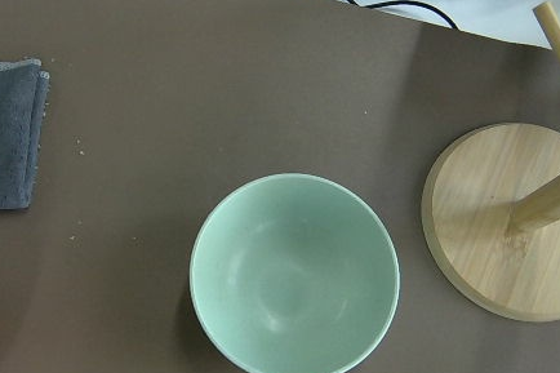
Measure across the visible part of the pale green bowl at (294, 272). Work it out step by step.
True size ≈ 13.3 cm
Edges: (190, 278), (398, 278)
Size in the image = 398 − 190 = 208 px
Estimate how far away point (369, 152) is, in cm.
46.9
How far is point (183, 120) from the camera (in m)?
0.478
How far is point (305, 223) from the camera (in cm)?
42.2
